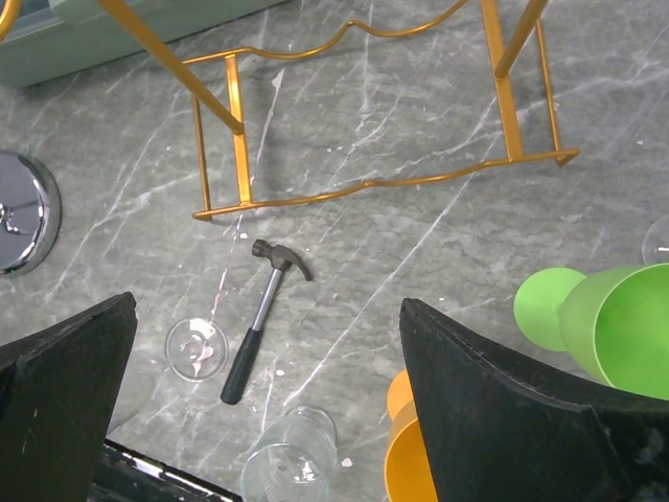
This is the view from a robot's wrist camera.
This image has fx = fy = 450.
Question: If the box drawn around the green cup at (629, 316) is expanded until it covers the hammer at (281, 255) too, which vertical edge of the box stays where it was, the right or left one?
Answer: Right

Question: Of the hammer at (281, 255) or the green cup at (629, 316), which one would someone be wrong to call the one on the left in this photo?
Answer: The green cup

